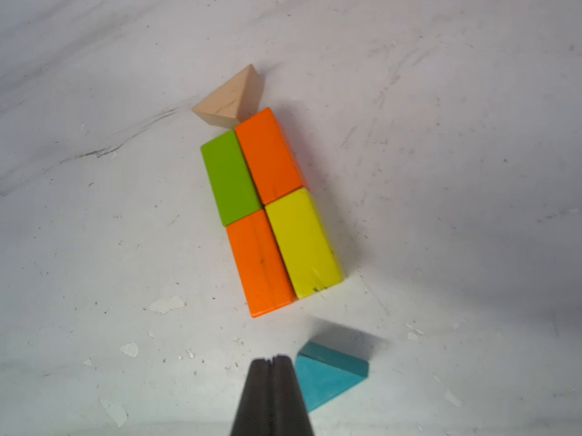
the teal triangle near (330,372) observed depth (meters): 0.182
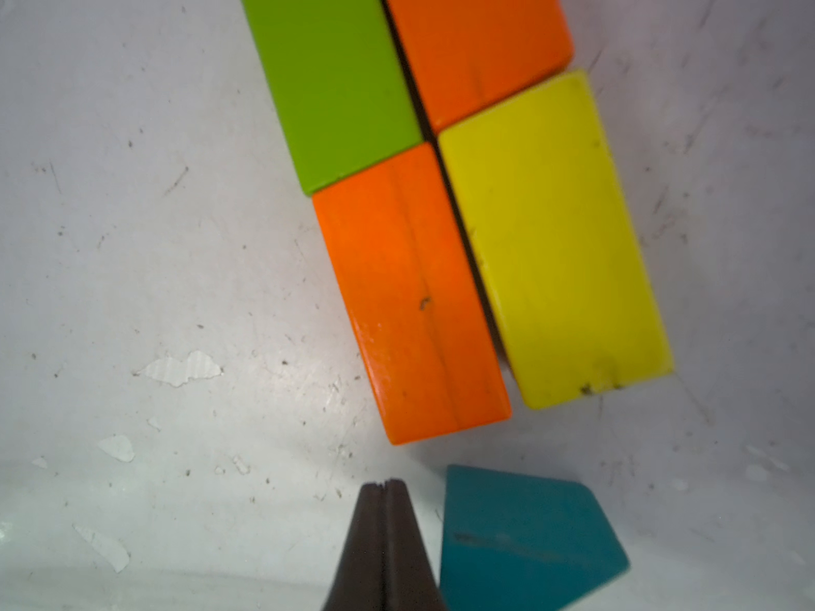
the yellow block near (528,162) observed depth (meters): 0.070
